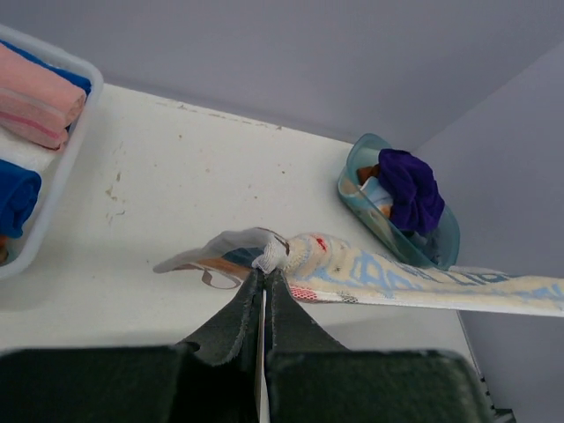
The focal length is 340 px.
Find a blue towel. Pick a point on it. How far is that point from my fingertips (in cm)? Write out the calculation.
Where the fingertips would meet: at (268, 271), depth ≈ 14.8 cm
Blue towel: at (20, 184), depth ≈ 36.9 cm
Forward = object depth - fingertip depth = 36.9 - 14.8 = 22.1 cm
Right of the fingertips ≈ -28.2 cm
Down from the fingertips ≈ -5.7 cm
Total distance = √(forward² + right² + down²) = √(22.1² + (-28.2)² + (-5.7)²) = 36.3 cm
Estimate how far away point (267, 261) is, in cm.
14.2
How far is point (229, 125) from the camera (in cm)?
74.9
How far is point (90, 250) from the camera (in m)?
0.505
